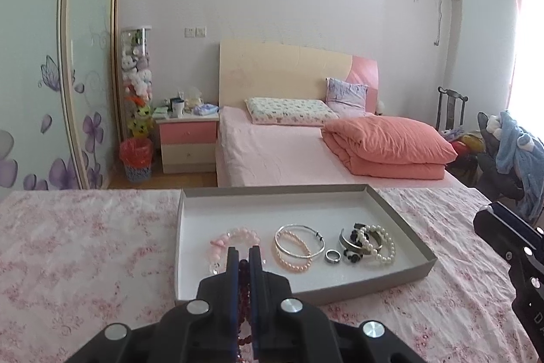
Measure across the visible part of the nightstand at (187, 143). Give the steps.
True span ≈ 44.8 cm
Edges: (186, 114), (189, 172)
Span in the image = √((189 - 186)² + (172 - 114)²) = 58 px
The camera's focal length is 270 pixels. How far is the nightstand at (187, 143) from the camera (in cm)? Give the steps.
Depth = focal length × true span / span in the image = 270 × 44.8 / 58 = 208.6 cm
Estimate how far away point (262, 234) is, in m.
0.362
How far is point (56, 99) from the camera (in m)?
1.081
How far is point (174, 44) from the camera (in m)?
1.865
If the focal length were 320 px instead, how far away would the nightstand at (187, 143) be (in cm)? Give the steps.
Depth = focal length × true span / span in the image = 320 × 44.8 / 58 = 247.2 cm
